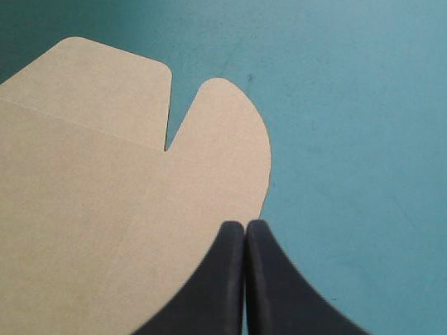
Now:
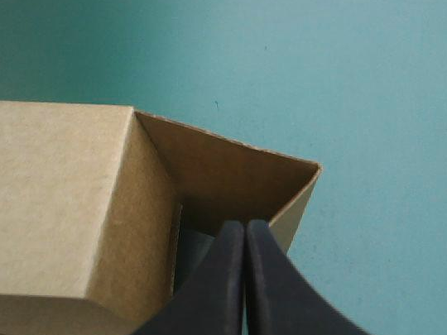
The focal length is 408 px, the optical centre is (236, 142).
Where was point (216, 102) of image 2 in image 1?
out of view
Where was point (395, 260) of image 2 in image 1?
[385, 93]
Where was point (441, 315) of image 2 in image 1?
[424, 129]
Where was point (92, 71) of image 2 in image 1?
out of view
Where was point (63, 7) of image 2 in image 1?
out of view
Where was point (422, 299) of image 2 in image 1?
[408, 118]
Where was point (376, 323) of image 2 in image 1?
[371, 133]
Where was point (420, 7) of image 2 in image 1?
out of view
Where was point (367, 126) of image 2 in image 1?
[359, 5]
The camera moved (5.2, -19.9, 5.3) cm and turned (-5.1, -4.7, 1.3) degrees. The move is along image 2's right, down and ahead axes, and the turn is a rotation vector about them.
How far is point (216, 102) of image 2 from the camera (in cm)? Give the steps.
Match in image 1: out of view, so can't triangulate
Estimated depth ≈ 42.7 cm
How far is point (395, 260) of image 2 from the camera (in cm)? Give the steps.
Match in image 1: (385, 93)
Lens distortion: small
With the camera's turn undone = (385, 93) rotated by (5.1, 4.7, -1.3) degrees = (425, 49)
Disparity in y = 49 − 260 = -211 px
Pixels from centre = 49 − 142 = -93 px
Depth = (focal length × move down − pixels from centre × move ahead) ÷ disparity = (408 × (-19.9) − (-93) × 5.3) ÷ (-211) = (-8119.2 − (-492.9)) ÷ (-211) = -7626.3 ÷ (-211) = 36.1 cm
